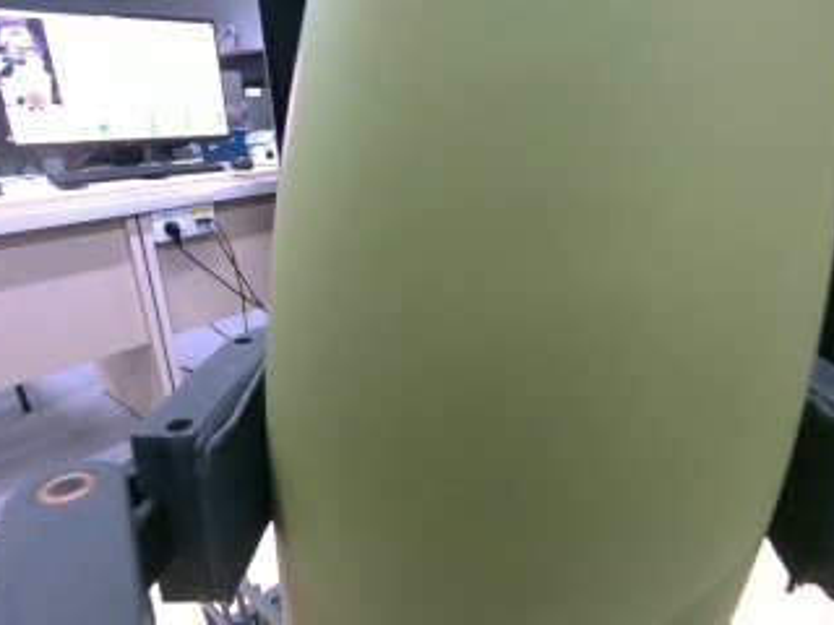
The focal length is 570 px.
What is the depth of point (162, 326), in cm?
154.8
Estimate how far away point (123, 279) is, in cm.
145.1
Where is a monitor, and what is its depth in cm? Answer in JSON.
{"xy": [97, 79], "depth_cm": 159.8}
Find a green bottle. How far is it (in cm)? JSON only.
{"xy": [553, 313], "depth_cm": 5.3}
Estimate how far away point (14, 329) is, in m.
1.29
